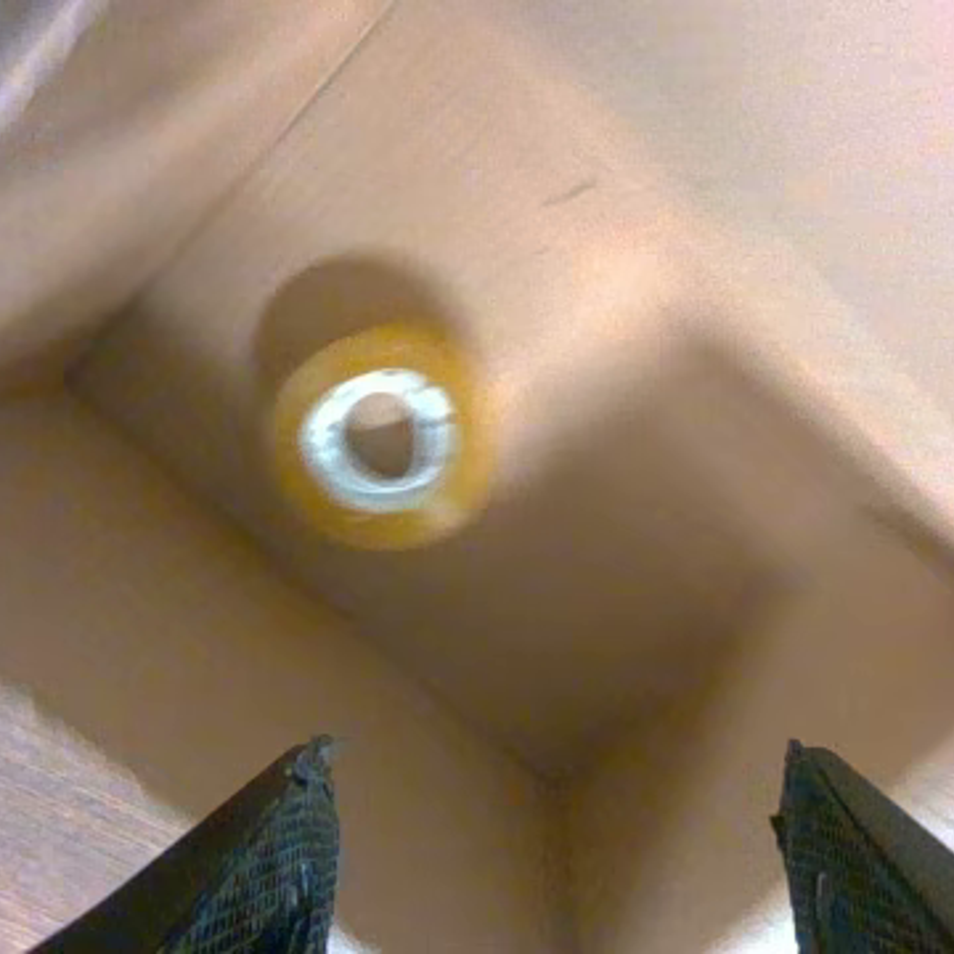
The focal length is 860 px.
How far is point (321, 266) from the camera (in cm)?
21.3
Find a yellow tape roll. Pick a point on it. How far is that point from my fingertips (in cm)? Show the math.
Where the fingertips would meet: at (563, 790), depth ≈ 9.5 cm
Yellow tape roll: at (374, 512), depth ≈ 22.0 cm
Forward = object depth - fingertip depth = 22.0 - 9.5 = 12.5 cm
Right of the fingertips ≈ -4.8 cm
Down from the fingertips ≈ -2.5 cm
Total distance = √(forward² + right² + down²) = √(12.5² + (-4.8)² + (-2.5)²) = 13.6 cm
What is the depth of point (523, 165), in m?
0.208
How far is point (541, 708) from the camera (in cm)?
25.1
